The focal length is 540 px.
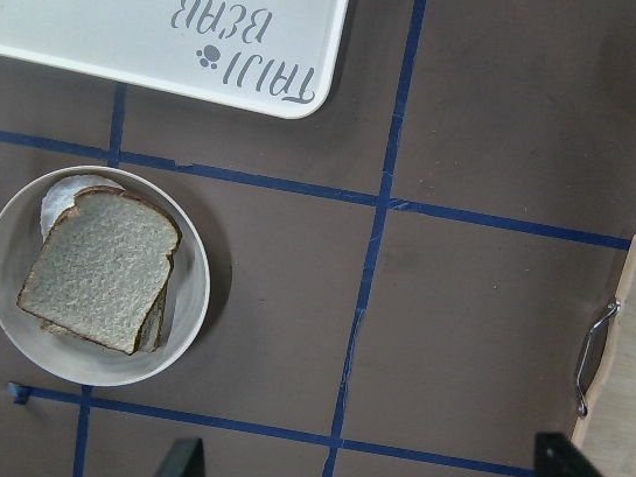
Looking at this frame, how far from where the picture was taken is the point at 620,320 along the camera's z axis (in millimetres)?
485

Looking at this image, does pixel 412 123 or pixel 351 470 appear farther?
pixel 351 470

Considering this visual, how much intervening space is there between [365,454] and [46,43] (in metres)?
0.478

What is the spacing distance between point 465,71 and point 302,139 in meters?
0.153

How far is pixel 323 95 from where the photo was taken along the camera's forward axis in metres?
0.463

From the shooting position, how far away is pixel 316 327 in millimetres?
507

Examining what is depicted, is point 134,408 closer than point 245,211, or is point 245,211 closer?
point 245,211

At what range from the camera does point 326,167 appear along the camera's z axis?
1.589ft

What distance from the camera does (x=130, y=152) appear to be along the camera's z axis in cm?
48.9

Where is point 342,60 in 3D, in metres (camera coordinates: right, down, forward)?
(0.021, -0.155, 0.470)

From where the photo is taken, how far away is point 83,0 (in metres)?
0.468

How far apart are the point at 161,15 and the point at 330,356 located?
33.9cm

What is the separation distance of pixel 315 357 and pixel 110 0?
36.5cm

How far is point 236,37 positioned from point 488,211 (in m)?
0.270

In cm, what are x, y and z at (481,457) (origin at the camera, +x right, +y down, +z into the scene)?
(16.1, 21.6, 52.3)

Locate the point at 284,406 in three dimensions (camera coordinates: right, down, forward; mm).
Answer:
(-33, 163, 520)

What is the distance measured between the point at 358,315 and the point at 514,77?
0.829 ft

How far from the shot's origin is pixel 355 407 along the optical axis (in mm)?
519

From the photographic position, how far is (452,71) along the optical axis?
18.46 inches

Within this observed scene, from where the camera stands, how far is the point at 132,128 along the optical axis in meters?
0.485
